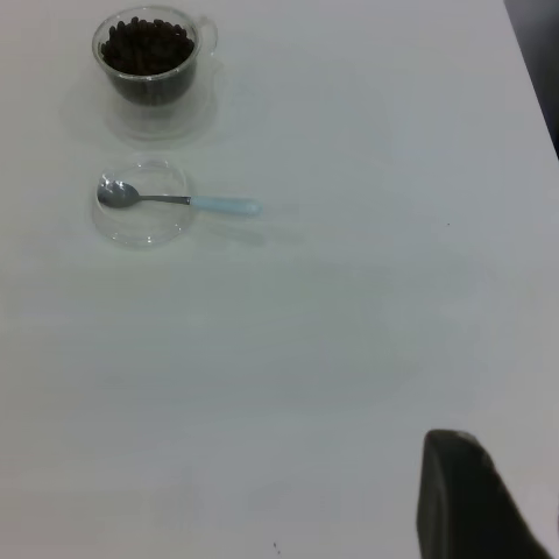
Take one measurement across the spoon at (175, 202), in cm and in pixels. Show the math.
True size ~ 13.3 cm
Endpoints: (97, 191), (257, 215)
Apparent size = sqrt((257 - 97)**2 + (215 - 191)**2) = 162 px
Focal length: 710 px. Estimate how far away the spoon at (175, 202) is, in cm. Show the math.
Distance from the camera = focal length * true size / apparent size = 710 * 13.3 / 162 = 58.3 cm
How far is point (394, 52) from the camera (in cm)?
66.4
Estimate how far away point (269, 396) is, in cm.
49.3
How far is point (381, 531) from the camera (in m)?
0.45
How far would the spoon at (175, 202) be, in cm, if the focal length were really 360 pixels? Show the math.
Distance from the camera = focal length * true size / apparent size = 360 * 13.3 / 162 = 29.6 cm
